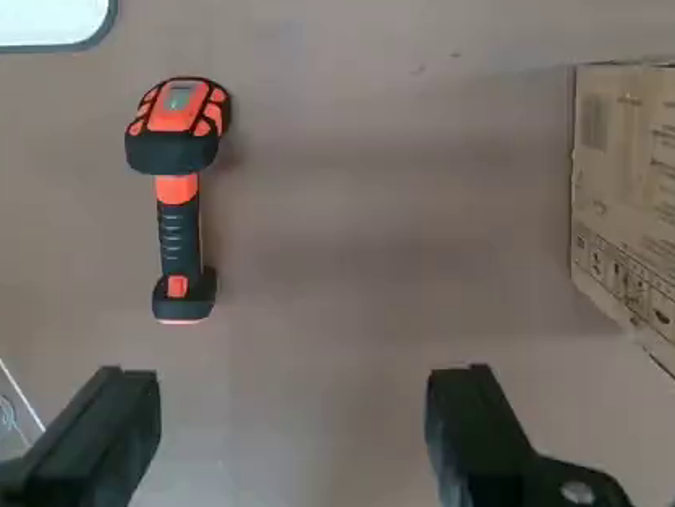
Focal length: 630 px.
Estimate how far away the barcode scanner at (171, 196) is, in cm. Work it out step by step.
Physical size ≈ 20.1 cm
Endpoints: (161, 321), (182, 77)
Size in the image = √((182 - 161)² + (321 - 77)²) = 245 px
Depth = focal length × physical size / size in the image = 630 × 20.1 / 245 = 51.7 cm
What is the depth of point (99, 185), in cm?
55.8
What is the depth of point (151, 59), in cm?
53.8
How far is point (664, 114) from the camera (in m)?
0.398
